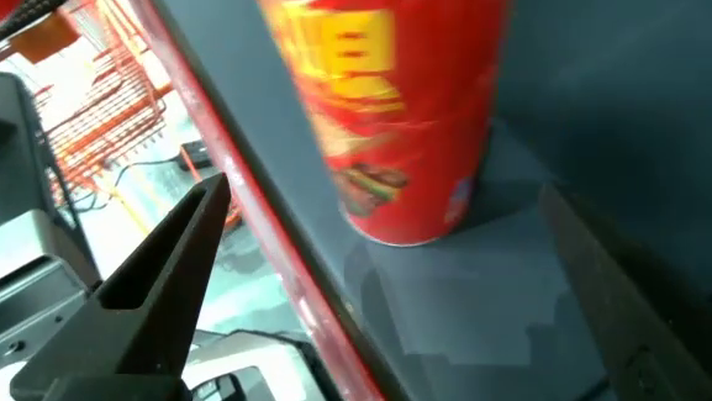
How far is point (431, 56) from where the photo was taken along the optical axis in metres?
0.093

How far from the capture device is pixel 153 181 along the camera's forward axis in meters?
1.341

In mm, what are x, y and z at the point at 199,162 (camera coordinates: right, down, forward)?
(-501, -124, 1305)

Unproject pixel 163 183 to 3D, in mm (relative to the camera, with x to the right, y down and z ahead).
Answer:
(-630, -58, 1335)

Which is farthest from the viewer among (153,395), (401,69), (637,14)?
(637,14)

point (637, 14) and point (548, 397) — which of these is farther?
point (637, 14)

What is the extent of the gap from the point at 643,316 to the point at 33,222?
0.411 meters

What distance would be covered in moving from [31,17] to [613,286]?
722 millimetres

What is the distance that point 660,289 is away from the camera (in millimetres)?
80

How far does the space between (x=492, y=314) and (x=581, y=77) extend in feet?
0.494

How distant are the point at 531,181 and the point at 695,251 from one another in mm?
78

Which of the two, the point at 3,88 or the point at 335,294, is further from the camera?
the point at 3,88

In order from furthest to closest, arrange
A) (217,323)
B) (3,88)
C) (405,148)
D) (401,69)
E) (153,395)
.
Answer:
(217,323) → (3,88) → (405,148) → (401,69) → (153,395)

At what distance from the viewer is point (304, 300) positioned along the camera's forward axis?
0.704 feet

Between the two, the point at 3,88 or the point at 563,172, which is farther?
the point at 3,88

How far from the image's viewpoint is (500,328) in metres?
0.183

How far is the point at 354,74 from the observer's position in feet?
0.321

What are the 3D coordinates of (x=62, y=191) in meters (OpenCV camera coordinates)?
(-0.281, -0.008, 0.390)

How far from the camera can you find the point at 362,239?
0.212 metres

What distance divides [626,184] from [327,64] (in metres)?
0.183

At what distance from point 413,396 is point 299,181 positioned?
126 mm

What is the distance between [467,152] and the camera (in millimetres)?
141

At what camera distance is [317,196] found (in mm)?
229
